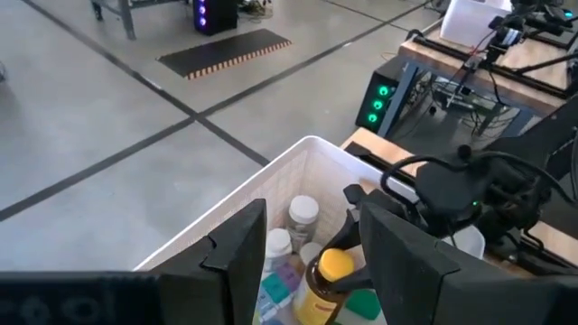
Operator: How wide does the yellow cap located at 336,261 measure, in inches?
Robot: 1.9 inches, roughly.
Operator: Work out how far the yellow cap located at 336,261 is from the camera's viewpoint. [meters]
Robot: 0.397 meters.
